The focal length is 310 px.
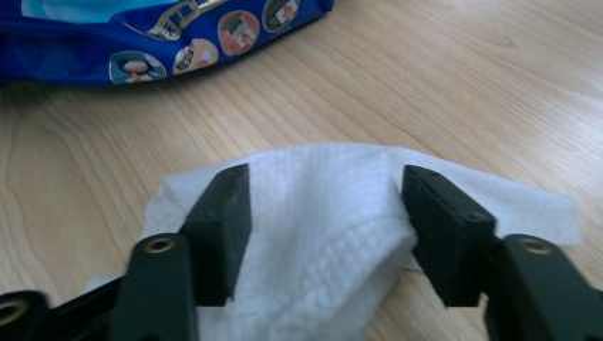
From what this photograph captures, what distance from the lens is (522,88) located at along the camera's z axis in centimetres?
15.3

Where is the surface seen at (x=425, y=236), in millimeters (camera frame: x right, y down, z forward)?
(32, 17, 79)

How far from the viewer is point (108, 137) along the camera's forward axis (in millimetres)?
126

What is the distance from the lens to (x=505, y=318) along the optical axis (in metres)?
0.061

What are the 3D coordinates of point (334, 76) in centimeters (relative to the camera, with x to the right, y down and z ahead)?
(1.7, -4.6, 15.1)

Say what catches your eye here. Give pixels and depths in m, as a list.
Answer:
- blue wipe packet (142, 36): 0.115 m
- crumpled white wipe (320, 176): 0.096 m

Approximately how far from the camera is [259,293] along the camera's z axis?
0.082 m

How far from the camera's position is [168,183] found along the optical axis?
4.47 inches

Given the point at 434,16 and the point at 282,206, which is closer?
the point at 282,206

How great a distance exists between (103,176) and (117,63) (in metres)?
0.043

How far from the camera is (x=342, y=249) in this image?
0.260 feet

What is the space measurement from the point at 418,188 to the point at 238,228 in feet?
0.159

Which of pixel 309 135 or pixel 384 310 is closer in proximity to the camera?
pixel 384 310

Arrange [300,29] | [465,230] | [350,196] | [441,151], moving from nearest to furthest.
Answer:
[465,230] < [350,196] < [441,151] < [300,29]

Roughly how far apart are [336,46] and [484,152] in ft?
0.292

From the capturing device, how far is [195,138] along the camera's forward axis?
5.02 inches

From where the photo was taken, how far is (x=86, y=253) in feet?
0.332

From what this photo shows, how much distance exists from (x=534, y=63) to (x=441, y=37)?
0.163 ft
